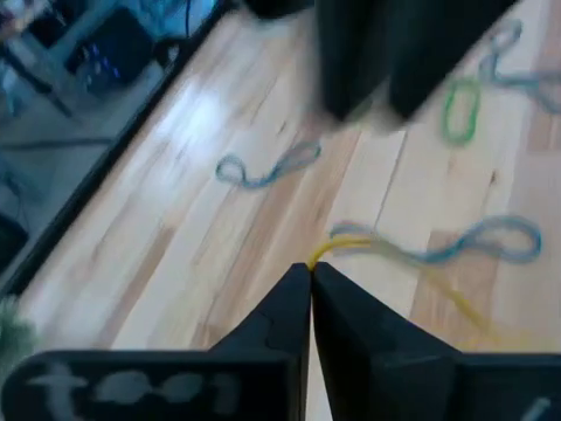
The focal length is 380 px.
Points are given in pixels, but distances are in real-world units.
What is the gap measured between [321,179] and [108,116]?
326.7 cm

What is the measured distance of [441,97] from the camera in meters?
0.349

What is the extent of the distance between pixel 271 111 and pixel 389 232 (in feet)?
0.801

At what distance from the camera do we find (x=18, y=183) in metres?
2.899

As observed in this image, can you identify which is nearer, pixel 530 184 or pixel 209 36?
pixel 530 184

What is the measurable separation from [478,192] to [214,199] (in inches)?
10.32

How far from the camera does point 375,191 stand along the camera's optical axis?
0.322 metres

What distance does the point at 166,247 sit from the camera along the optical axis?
0.412 meters

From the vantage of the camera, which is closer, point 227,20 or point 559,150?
point 559,150

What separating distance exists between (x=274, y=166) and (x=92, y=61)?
359.3 centimetres

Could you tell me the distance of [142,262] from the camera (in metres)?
0.416

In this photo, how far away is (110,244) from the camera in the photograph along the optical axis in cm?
46.6

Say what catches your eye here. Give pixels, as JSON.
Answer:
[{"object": "yellow band", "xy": [400, 260]}]

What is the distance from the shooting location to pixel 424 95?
0.079m

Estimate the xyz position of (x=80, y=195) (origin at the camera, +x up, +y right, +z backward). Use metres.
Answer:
(0.022, -0.298, -0.559)

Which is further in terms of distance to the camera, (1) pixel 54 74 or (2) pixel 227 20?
(1) pixel 54 74

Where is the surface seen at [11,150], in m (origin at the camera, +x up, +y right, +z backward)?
(0.627, -2.803, -3.897)

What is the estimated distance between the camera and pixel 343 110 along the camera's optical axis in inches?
3.44
